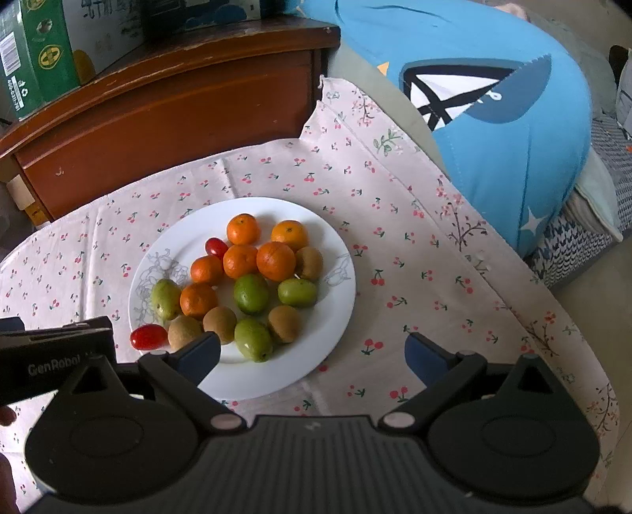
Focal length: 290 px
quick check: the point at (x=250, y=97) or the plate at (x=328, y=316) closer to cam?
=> That's the plate at (x=328, y=316).
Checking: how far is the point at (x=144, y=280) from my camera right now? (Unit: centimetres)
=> 24.4 cm from the camera.
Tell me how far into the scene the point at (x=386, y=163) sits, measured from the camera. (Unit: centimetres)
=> The point at (x=386, y=163) sits about 27.2 cm away.
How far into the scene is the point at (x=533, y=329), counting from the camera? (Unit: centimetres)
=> Around 18.3 cm.
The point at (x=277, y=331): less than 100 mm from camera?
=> Nope
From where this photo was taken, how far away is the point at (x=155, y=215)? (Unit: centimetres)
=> Maybe 30.9 cm.
